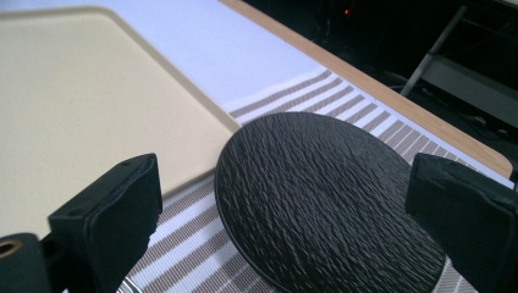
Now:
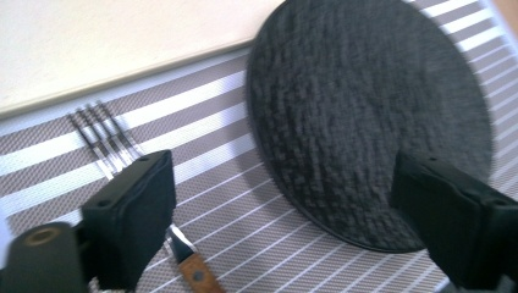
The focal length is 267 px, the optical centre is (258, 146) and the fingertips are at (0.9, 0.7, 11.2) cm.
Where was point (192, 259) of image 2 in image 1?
out of view
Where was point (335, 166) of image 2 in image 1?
[311, 248]
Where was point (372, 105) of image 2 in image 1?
[324, 191]
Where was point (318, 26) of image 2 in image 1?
[263, 145]
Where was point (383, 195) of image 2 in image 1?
[361, 263]
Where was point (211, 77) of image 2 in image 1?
[188, 203]
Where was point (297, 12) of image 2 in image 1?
[244, 140]
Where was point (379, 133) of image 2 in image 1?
[338, 211]
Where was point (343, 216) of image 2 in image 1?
[334, 291]
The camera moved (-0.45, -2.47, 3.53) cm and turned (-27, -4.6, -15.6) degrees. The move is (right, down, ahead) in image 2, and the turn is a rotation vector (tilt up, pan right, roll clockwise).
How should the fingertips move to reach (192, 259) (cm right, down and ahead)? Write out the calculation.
Same point in image 1: out of view, so can't triangulate
Estimated depth: about 15.3 cm
Right of the camera = (x - centre x) * depth / focal length = (192 - 258) * 15.3 / 267 = -3.8 cm
Down from the camera = (y - centre y) * depth / focal length = (259 - 146) * 15.3 / 267 = 6.5 cm
Offset = (right, down, depth) - fingertips = (-3.8, 6.5, 15.3) - (0.9, 0.7, 11.2) = (-4.7, 5.8, 4.1) cm
Would the fingertips close on that exact spot? no
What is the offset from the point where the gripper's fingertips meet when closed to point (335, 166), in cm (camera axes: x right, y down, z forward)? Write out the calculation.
Same point in image 1: (311, 248)
Lens distortion: small
Without the rotation = (311, 248) rotated by (27, 4.6, 15.6) degrees = (318, 132)
Parallax in y = 132 - 166 = -34 px
Pixels from centre = 132 - 146 = -14 px
Depth = (focal length * move down - pixels from centre * move ahead) / parallax = (267 * (-2.47) - (-14) * 3.53) / (-34) = (-659.49 - (-49.42)) / (-34) = -610.07 / (-34) = 17.9 cm
Right of the camera = (x - centre x) * depth / focal length = (335 - 258) * 17.9 / 267 = 5.2 cm
Down from the camera = (y - centre y) * depth / focal length = (166 - 146) * 17.9 / 267 = 1.3 cm
Offset = (right, down, depth) - fingertips = (5.2, 1.3, 17.9) - (0.9, 0.7, 11.2) = (4.3, 0.6, 6.7) cm
Would the fingertips close on that exact spot? no
